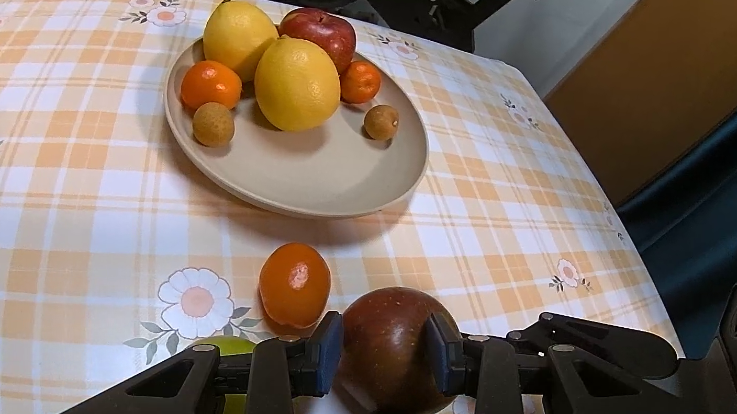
> Between the lemon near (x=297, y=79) and the small brown fruit near (x=381, y=119), which one is actually smaller?
small brown fruit
> On the screen, which way vertically is the small brown fruit near (x=381, y=119) from the red apple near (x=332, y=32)? Up or down?
down
> From what you can see on screen, is the red apple up or down from the beige plate near (x=326, y=171)?
up
> Using the lemon as the anchor, which vertical direction in the image is the beige plate near (x=326, y=171)? Answer up or down.
down
